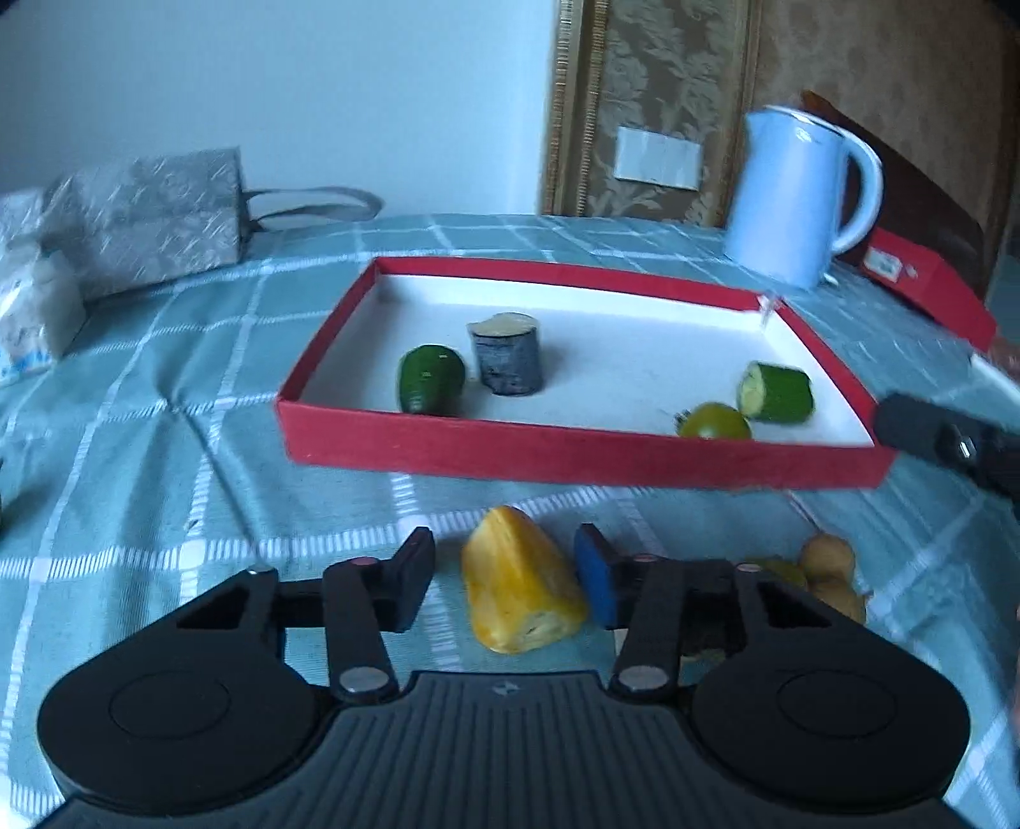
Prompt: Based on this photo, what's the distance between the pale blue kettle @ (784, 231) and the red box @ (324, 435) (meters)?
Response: 0.59

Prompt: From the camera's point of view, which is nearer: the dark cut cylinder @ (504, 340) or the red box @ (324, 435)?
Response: red box

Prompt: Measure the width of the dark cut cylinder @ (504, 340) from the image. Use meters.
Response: 0.03

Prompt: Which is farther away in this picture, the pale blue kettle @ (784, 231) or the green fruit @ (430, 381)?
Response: pale blue kettle

